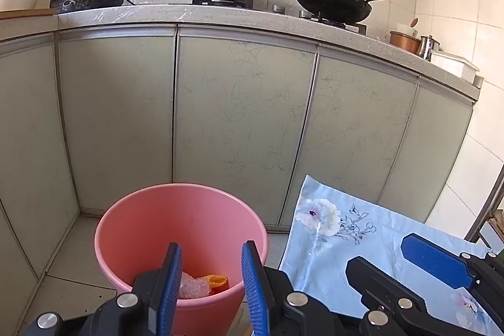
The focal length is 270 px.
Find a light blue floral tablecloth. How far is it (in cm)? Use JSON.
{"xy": [341, 232], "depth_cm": 37.6}
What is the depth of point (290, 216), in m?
0.974
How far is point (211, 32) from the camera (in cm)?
64.1
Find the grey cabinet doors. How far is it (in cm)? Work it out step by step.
Location: (241, 114)
Edge pixels: (175, 118), (299, 139)
Apparent size = √((299 - 175)² + (139 - 118)²) = 126 px
True size ≈ 38.4 cm
Distance = focal length × true size / apparent size = 270 × 38.4 / 126 = 82.3 cm
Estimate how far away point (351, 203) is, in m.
0.420
